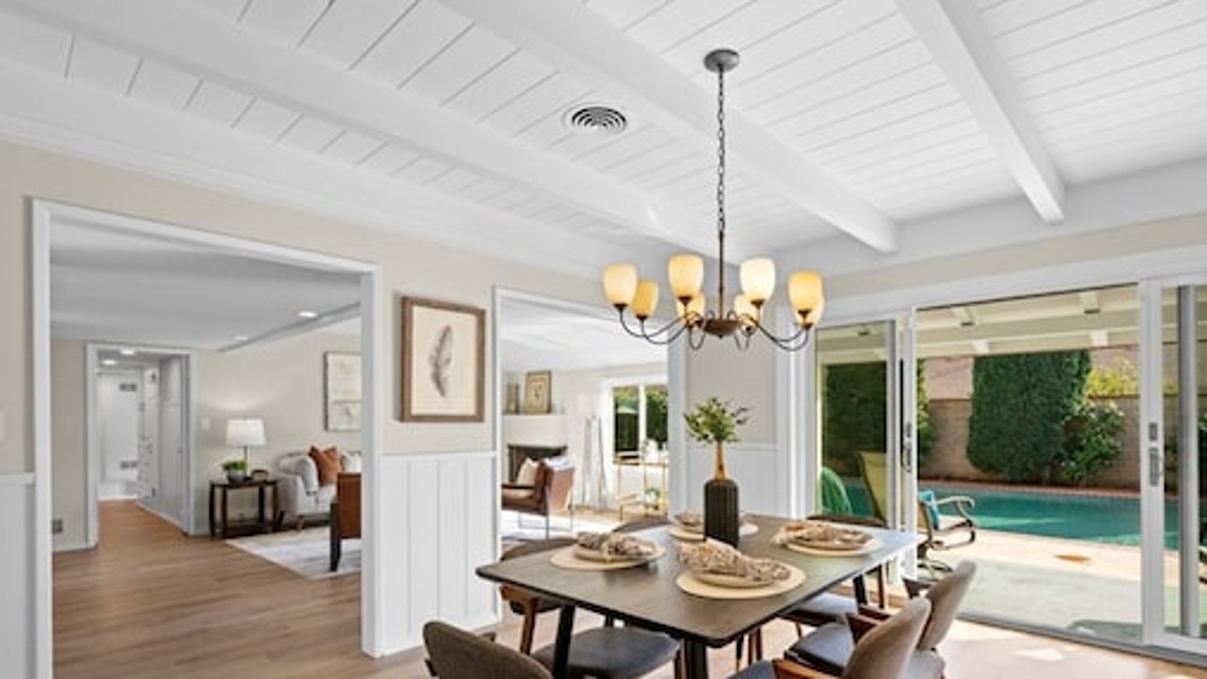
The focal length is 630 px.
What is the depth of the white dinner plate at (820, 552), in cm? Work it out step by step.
Opposite edges: (791, 551), (884, 543)
Actual size ≈ 32.0 cm
Size in pixels = sqrt((884 - 791)^2 + (551 - 543)^2) = 93 px
Distance from the camera = focal length * actual size / size in pixels = 630 * 32.0 / 93 = 216.8 cm
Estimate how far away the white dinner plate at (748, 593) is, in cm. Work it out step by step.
Opposite edges: (677, 587), (805, 580)
Actual size ≈ 34.9 cm
Size in pixels = sqrt((805 - 677)^2 + (587 - 580)^2) = 128 px
Distance from the camera = focal length * actual size / size in pixels = 630 * 34.9 / 128 = 171.8 cm
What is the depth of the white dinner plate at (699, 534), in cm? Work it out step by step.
Opposite edges: (669, 533), (759, 529)
Actual size ≈ 36.5 cm
Size in pixels = sqrt((759 - 669)^2 + (533 - 529)^2) = 90 px
Distance from the camera = focal length * actual size / size in pixels = 630 * 36.5 / 90 = 255.5 cm
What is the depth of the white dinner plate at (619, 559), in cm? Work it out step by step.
Opposite edges: (573, 553), (659, 557)
Actual size ≈ 28.2 cm
Size in pixels = sqrt((659 - 573)^2 + (557 - 553)^2) = 86 px
Distance from the camera = focal length * actual size / size in pixels = 630 * 28.2 / 86 = 206.6 cm
